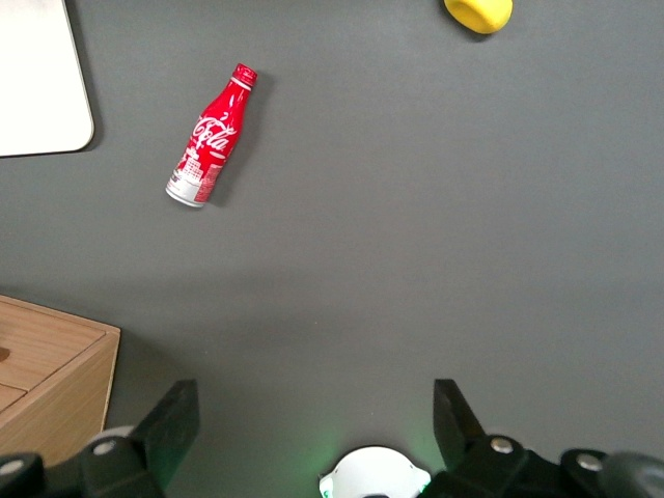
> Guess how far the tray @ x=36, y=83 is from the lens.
51.5 centimetres
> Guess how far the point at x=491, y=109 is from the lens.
51.8 centimetres
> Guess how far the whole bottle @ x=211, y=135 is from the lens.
48.5 centimetres
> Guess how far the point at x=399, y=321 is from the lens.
59.9 centimetres
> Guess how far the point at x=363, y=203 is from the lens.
55.3 centimetres
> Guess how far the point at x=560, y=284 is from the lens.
58.0 centimetres
